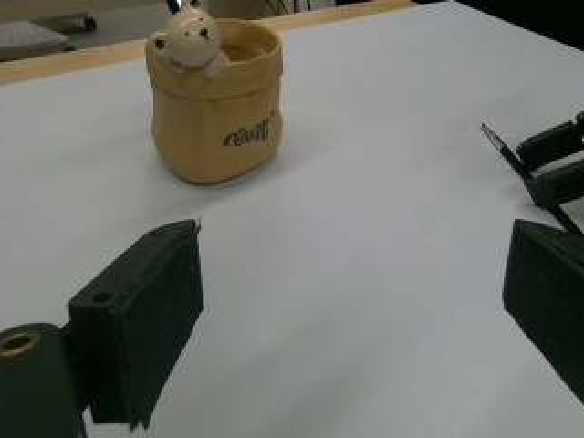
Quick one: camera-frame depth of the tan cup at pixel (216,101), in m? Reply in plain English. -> The depth of the tan cup at pixel (216,101) is 0.220m.
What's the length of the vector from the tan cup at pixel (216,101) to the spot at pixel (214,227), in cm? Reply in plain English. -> As the crow flies, the tan cup at pixel (216,101) to the spot at pixel (214,227) is 7.1cm.
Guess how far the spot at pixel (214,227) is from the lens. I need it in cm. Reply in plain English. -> From the viewpoint of this photo, the spot at pixel (214,227) is 23.3cm away.
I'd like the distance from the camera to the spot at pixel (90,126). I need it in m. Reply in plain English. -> The spot at pixel (90,126) is at a depth of 0.299m.
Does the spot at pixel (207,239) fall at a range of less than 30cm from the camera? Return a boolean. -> true
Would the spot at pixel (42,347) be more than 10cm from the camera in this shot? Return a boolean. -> false
